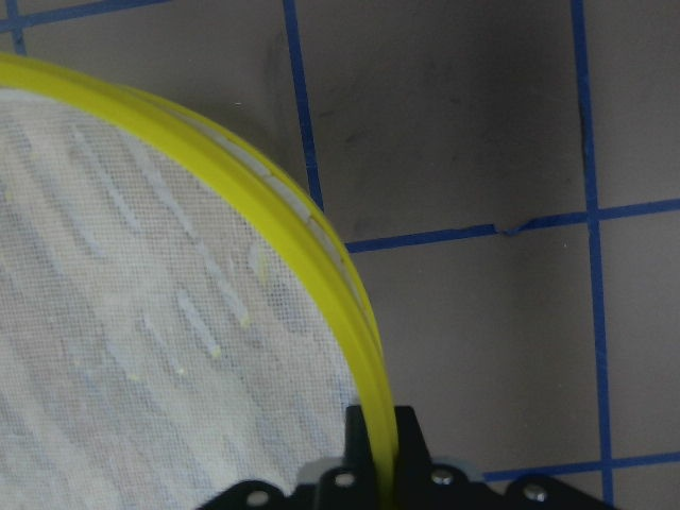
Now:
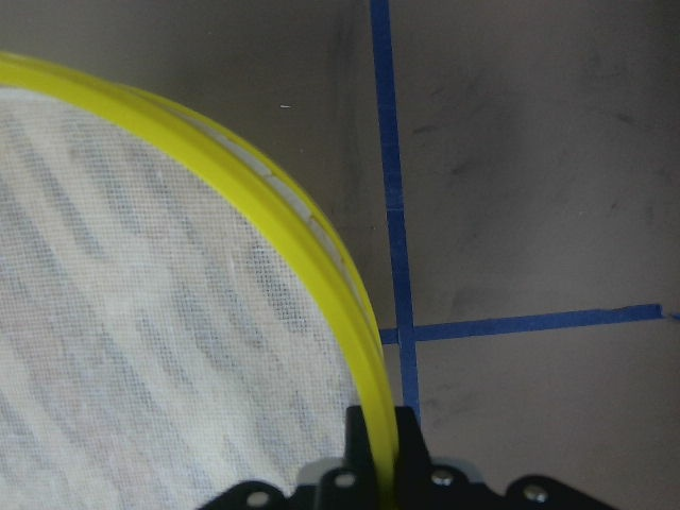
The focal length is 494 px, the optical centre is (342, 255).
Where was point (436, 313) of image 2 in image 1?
[343, 236]
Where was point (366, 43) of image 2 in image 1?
[286, 61]
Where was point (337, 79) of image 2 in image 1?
[269, 84]
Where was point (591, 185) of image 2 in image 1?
[437, 145]
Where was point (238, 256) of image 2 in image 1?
moved
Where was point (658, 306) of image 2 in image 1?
[492, 225]
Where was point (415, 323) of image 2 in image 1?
hidden
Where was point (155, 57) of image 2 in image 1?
[156, 76]
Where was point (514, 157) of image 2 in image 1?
[386, 129]
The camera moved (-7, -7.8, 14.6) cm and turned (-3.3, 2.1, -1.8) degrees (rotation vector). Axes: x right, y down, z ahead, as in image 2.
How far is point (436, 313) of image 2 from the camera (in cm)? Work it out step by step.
Same point in image 1: (343, 236)
Lens distortion: small
Corrected for the turn = (343, 236) rotated by (3.3, -2.1, 1.8) degrees = (326, 207)
Parallax in x = 326 - 436 = -110 px
Pixels from centre = 326 - 342 = -16 px
Depth = (focal length * move right - pixels from centre * move ahead) / parallax = (494 * (-7) - (-16) * 14.6) / (-110) = (-3458 - (-233.6)) / (-110) = -3224.4 / (-110) = 29.3 cm
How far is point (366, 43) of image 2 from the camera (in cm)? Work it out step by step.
Same point in image 1: (286, 61)
Lens distortion: small
Corrected for the turn = (286, 61) rotated by (3.3, -2.1, 1.8) degrees = (273, 24)
Parallax in x = 273 - 366 = -93 px
Pixels from centre = 273 - 342 = -69 px
Depth = (focal length * move right - pixels from centre * move ahead) / parallax = (494 * (-7) - (-69) * 14.6) / (-93) = (-3458 - (-1007.4)) / (-93) = -2450.6 / (-93) = 26.4 cm
